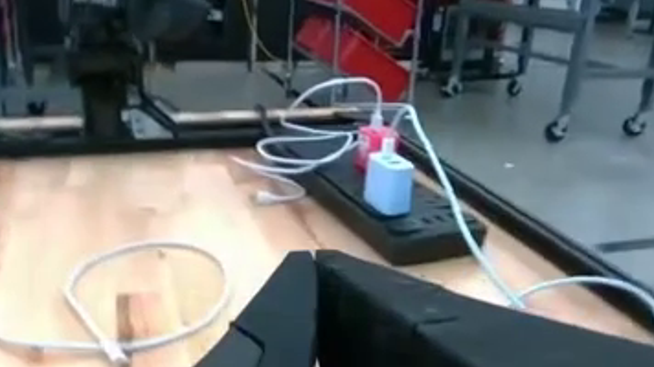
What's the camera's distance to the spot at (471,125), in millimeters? Approximately 3721mm.
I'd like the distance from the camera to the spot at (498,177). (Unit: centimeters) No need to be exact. Approximately 295cm.
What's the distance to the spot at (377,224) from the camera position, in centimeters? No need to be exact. 52cm, roughly.
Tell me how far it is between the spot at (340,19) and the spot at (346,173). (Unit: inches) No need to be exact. They're about 107in apart.
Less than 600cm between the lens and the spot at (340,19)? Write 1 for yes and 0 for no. 1
